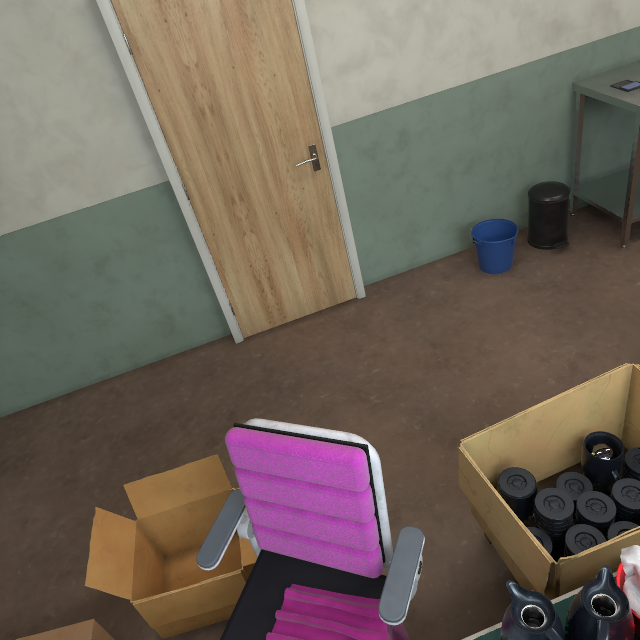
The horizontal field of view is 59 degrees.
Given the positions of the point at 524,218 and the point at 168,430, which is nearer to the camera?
the point at 168,430

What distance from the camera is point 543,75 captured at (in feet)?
10.980

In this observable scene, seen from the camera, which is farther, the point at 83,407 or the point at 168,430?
the point at 83,407

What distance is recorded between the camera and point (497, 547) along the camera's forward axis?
2.000 meters

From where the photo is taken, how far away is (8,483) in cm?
309.7

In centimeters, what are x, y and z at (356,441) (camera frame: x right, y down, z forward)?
(9.9, 33.0, 153.6)

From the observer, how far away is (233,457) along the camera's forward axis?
163.9cm

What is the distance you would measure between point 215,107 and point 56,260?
3.998 ft

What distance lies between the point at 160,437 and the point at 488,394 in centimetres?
177.1

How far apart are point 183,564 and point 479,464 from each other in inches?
53.96

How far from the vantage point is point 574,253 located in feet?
11.805

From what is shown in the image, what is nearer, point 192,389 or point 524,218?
point 192,389

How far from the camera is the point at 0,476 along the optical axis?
124.12 inches

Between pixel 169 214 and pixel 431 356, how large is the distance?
1661 millimetres

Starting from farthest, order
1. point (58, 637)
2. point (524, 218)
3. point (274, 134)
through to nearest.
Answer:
point (524, 218), point (274, 134), point (58, 637)

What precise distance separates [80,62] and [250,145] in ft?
2.855

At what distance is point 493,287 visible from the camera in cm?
350.9

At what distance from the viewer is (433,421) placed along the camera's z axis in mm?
2799

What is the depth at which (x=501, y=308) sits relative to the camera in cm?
334.1

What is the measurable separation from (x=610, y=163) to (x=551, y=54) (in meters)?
0.965

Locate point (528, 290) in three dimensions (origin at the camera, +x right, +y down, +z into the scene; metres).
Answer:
(1.258, -0.178, 3.415)

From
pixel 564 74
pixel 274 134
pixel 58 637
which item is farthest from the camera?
pixel 564 74

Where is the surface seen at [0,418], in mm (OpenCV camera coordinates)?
(-2006, 618, 3553)
